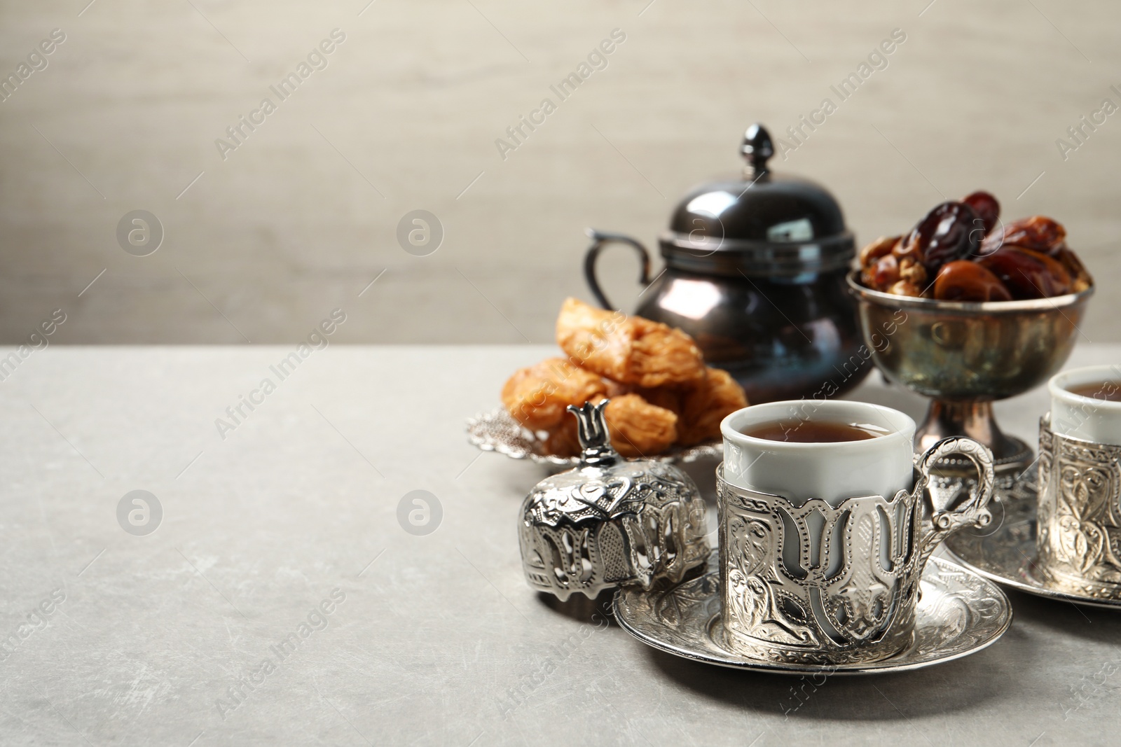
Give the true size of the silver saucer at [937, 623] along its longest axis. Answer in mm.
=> about 122 mm
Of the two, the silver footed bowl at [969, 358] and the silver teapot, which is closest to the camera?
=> the silver footed bowl
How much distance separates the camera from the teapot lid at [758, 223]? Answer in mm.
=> about 681 mm
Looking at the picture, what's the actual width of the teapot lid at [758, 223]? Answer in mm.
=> about 78 mm
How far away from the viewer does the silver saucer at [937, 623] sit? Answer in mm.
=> about 474 mm
